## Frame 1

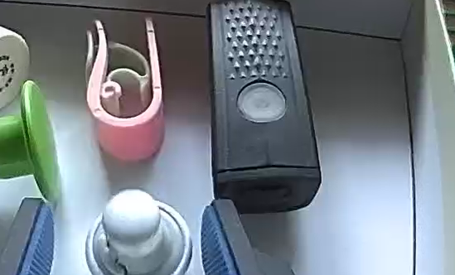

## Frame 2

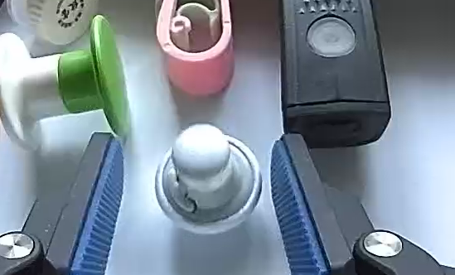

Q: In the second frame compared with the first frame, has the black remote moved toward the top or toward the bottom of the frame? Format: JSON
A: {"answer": "toward the top"}
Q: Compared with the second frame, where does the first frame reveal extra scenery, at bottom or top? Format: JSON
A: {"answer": "top"}
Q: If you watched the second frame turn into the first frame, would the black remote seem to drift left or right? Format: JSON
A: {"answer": "left"}
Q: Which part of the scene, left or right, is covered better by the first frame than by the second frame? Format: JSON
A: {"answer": "right"}
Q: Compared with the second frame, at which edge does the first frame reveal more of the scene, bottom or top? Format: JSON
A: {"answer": "top"}
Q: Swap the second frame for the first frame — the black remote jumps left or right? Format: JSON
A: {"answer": "left"}
